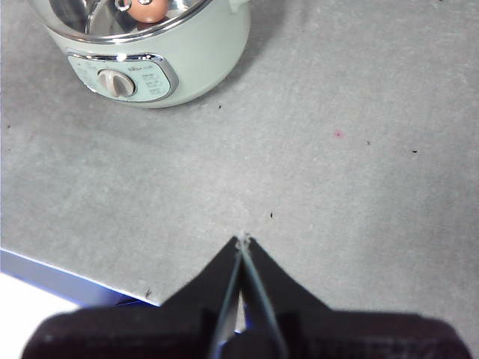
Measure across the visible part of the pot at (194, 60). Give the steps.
True size ≈ 20.4 cm
Edges: (64, 54), (241, 54)
Size in pixels = 241 − 64 = 177 px
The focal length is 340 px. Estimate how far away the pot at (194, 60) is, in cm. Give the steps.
Distance = focal length × true size ÷ size in pixels = 340 × 20.4 ÷ 177 = 39.2 cm
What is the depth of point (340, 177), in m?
0.400
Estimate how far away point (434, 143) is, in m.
0.402
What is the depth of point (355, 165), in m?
0.403
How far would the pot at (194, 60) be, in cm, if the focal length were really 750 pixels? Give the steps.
Distance = focal length × true size ÷ size in pixels = 750 × 20.4 ÷ 177 = 86.4 cm
